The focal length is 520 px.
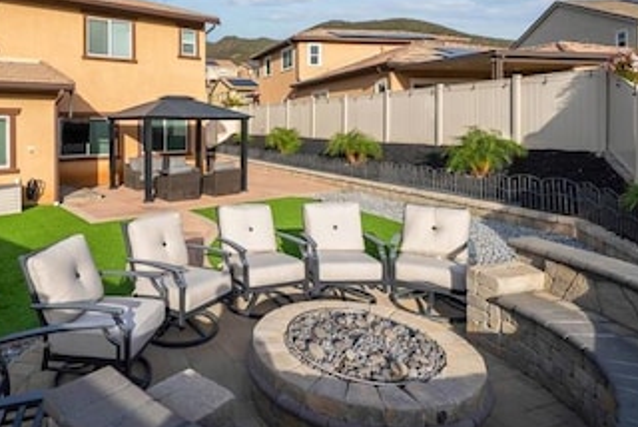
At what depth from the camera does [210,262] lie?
8663 mm

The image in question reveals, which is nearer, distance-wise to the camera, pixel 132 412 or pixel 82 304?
pixel 132 412

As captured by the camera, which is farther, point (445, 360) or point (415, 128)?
point (415, 128)

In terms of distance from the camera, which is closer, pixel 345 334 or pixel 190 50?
pixel 345 334

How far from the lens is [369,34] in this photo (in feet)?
107

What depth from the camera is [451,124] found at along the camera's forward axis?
55.8ft

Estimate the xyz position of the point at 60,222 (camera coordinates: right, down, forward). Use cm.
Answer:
(-591, 24, 1098)

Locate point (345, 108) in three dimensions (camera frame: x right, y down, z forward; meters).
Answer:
(0.93, -4.32, 21.30)

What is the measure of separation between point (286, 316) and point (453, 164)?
1015 cm

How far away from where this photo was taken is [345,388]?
13.6 feet

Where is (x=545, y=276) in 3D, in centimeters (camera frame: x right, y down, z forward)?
(224, 58, 622)

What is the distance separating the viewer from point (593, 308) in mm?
5785

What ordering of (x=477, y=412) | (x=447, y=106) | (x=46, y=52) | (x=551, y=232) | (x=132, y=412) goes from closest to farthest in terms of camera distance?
(x=132, y=412) → (x=477, y=412) → (x=551, y=232) → (x=46, y=52) → (x=447, y=106)

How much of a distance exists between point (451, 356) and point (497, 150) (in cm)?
1025

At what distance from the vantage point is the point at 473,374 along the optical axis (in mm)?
4546

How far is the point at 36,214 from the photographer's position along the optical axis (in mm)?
11661

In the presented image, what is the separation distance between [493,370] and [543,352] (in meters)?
0.48

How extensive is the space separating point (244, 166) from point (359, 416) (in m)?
12.2

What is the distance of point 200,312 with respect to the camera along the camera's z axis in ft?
19.1

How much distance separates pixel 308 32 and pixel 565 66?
14.4 m

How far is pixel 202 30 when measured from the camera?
725 inches

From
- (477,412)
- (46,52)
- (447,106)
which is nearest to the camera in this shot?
(477,412)

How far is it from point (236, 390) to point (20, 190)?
10203 mm
